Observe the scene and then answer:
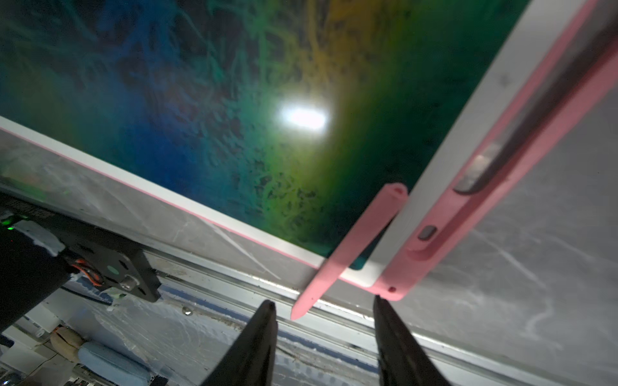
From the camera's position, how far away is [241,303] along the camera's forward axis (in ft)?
0.536

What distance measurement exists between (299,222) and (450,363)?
0.123m

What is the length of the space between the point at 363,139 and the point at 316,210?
1.37 inches

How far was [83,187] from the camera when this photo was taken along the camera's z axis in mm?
137

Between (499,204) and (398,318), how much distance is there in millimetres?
50

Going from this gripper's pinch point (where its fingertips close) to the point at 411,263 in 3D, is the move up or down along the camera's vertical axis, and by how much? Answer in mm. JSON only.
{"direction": "up", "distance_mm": 22}

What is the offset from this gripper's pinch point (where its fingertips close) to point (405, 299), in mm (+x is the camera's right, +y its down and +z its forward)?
(47, 0, 14)

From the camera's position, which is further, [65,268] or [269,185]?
[65,268]

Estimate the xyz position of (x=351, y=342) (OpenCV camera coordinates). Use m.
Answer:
(0.027, 0.096, 0.146)

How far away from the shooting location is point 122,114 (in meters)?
0.092

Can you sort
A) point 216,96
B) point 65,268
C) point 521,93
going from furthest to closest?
point 65,268, point 216,96, point 521,93

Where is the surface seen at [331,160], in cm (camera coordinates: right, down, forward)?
(0.7, -1.0, 7.6)

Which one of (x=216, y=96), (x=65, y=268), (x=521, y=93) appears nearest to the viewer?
(x=521, y=93)

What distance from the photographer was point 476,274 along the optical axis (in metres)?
0.089

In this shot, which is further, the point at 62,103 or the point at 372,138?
the point at 62,103

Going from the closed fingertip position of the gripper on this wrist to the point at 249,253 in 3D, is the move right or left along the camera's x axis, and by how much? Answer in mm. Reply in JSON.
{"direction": "left", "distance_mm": 37}

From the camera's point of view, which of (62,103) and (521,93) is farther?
(62,103)

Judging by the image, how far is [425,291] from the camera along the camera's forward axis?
10.2 centimetres

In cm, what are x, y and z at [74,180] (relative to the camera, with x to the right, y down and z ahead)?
(-14.9, -0.6, 13.6)

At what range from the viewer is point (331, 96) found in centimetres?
6.5

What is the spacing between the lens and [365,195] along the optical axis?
0.080m

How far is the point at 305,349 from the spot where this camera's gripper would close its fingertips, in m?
0.101

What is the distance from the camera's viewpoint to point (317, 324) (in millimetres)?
146

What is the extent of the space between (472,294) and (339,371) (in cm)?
13.3

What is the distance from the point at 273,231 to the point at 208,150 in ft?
0.147

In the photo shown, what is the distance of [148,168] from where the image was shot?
0.351 feet

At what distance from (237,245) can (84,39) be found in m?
0.101
